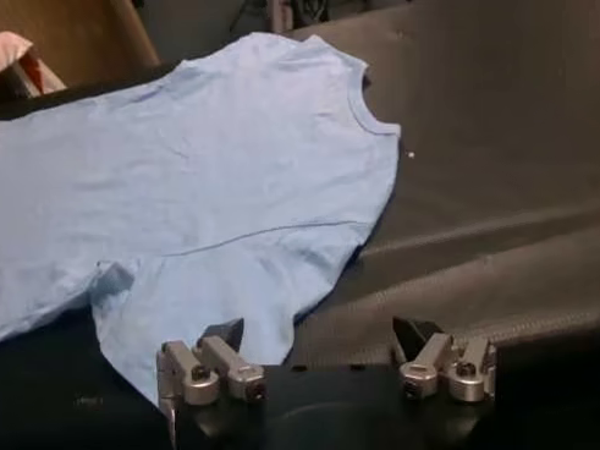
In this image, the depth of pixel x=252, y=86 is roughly 0.513 meters.
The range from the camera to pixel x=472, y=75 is 0.480 meters.
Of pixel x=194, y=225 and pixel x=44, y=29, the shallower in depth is pixel x=194, y=225.
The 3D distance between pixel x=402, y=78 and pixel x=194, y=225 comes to 0.322 meters.
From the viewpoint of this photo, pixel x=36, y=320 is 0.291 meters away.
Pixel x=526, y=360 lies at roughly 0.231 meters from the camera.
